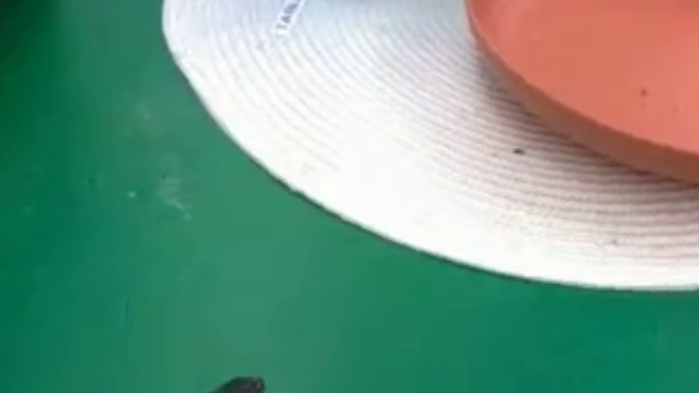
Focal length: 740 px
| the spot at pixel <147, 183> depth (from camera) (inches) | 11.6 |
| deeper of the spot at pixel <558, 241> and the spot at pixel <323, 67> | spot at pixel <323, 67> |
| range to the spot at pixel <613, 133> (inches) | 10.4 |
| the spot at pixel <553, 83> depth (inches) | 13.0 |
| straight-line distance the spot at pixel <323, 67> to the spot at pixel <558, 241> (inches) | 5.5 |
